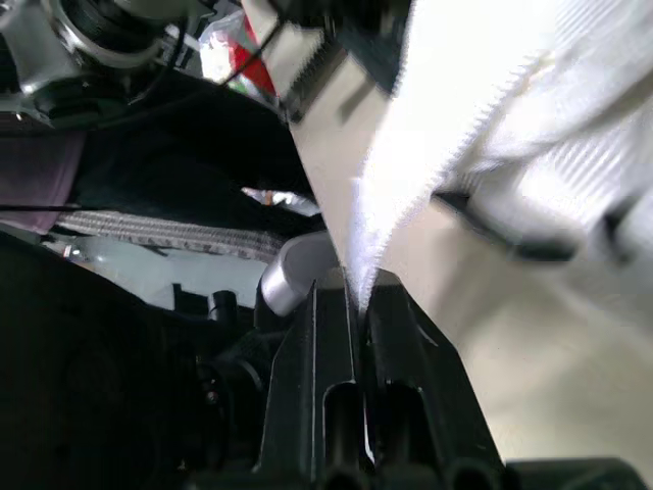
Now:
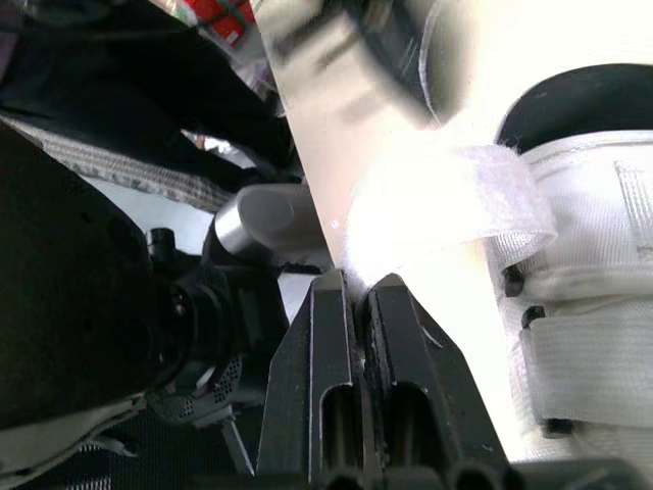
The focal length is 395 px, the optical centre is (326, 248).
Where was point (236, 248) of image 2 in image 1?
[286, 310]
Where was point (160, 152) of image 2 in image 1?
[225, 214]
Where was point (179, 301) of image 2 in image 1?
[210, 387]
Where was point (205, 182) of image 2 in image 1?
[273, 236]
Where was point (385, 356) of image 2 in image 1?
on the gripper
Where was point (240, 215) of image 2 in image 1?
[284, 273]
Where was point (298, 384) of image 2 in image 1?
on the gripper
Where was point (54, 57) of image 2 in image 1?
[118, 144]
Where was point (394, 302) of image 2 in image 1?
on the gripper
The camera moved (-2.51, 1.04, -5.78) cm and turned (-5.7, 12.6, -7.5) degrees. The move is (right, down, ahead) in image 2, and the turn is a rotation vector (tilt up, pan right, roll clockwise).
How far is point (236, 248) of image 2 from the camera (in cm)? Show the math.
Same point in image 1: (286, 310)
Lens distortion: small
Without the rotation = (286, 310) rotated by (5.7, -12.6, 7.5) degrees = (190, 260)
Parallax in x = 190 - 236 = -46 px
Pixels from centre = 190 - 326 = -136 px
Depth = (focal length * move right - pixels from centre * move ahead) / parallax = (395 * (-2.51) - (-136) * (-5.78)) / (-46) = (-991.45 - 786.08) / (-46) = -1777.53 / (-46) = 38.6 cm
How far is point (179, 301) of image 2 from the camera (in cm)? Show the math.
Same point in image 1: (210, 387)
Lens distortion: small
Without the rotation = (210, 387) rotated by (5.7, -12.6, 7.5) degrees = (96, 332)
Parallax in x = 96 - 179 = -83 px
Pixels from centre = 96 - 326 = -230 px
Depth = (focal length * move right - pixels from centre * move ahead) / parallax = (395 * (-2.51) - (-230) * (-5.78)) / (-83) = (-991.45 - 1329.4) / (-83) = -2320.85 / (-83) = 28.0 cm
